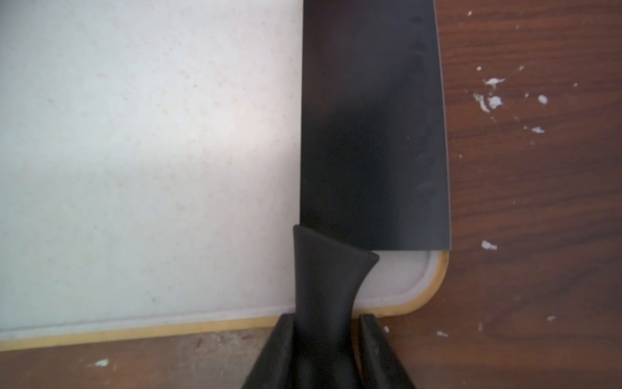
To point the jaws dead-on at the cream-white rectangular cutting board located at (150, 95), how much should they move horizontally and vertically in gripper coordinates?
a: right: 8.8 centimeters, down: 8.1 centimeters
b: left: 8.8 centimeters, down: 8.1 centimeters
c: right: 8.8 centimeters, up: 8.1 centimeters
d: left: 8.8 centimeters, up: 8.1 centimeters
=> d: left: 8.8 centimeters, up: 8.1 centimeters
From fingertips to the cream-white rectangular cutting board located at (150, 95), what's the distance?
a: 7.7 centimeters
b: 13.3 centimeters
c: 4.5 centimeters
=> b: 13.3 centimeters
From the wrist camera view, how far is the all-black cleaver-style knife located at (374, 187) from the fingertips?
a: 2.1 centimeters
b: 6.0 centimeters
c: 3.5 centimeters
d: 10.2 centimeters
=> b: 6.0 centimeters
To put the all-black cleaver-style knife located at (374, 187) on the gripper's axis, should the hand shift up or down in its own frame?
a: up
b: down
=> a: up
